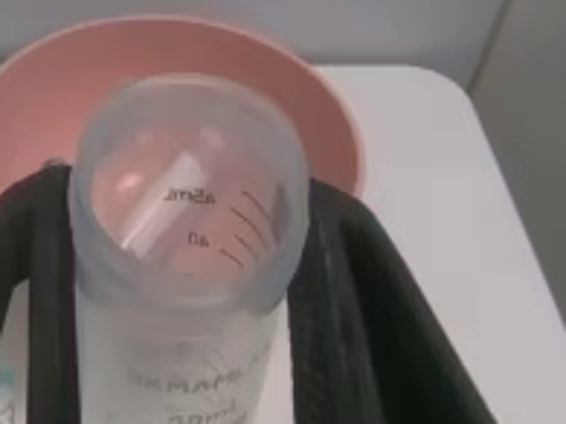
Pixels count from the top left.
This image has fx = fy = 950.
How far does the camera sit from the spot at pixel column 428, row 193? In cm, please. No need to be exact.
47cm

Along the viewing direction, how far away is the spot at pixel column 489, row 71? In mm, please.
543mm

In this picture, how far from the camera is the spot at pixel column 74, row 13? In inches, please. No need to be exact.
18in

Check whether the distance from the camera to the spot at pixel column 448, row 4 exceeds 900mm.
no

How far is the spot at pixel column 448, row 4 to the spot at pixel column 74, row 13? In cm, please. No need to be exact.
19cm

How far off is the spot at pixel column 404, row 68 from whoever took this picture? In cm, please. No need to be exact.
53cm

